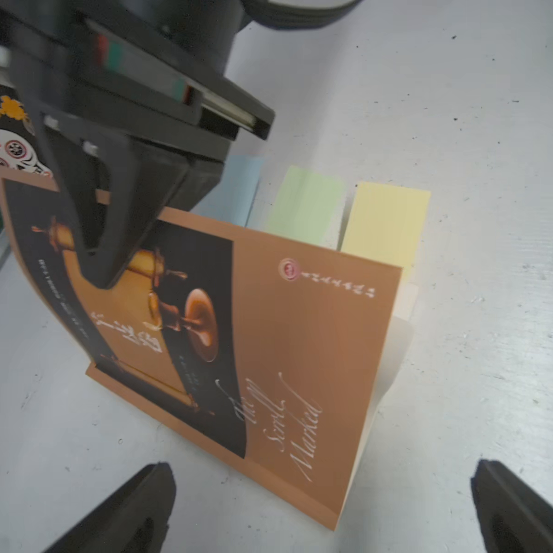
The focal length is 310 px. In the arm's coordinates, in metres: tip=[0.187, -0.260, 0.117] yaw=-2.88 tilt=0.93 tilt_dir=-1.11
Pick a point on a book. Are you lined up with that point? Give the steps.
Book: at (262, 335)
Going straight down, the gripper lands at: (319, 454)
Error right in the picture ≈ -0.013 m
Error up in the picture ≈ 0.041 m
Picture right, in the arm's axes = (cos(yaw), sin(yaw)) = (cos(-2.88), sin(-2.88)) = (-0.966, -0.259)
Picture up, in the arm's axes = (-sin(yaw), cos(yaw)) = (0.259, -0.966)
Move = error right × picture right + error up × picture up = -0.013 × (-0.966, -0.259) + 0.041 × (0.259, -0.966) = (0.023, -0.036) m
New position = tip + move = (0.187, -0.260) + (0.023, -0.036) = (0.210, -0.296) m
Distance to move = √(0.023² + (-0.036)²) = 0.043 m
Lined up (within 0.02 m)? 0.043 ≥ 0.02, so no
